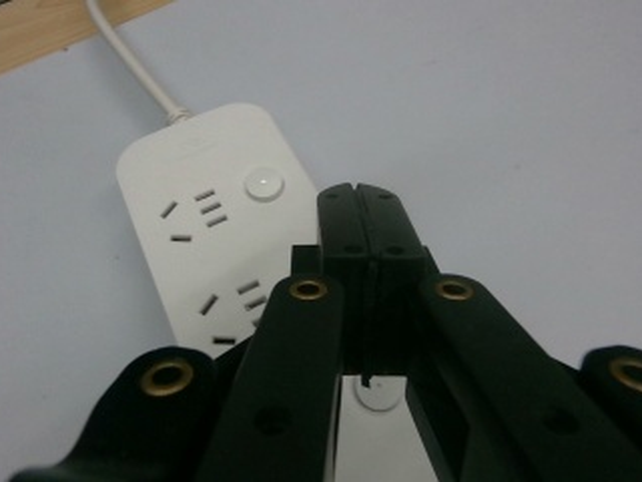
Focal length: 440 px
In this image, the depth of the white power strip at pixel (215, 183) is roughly 17 centimetres.
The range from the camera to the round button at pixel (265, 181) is 17 centimetres.
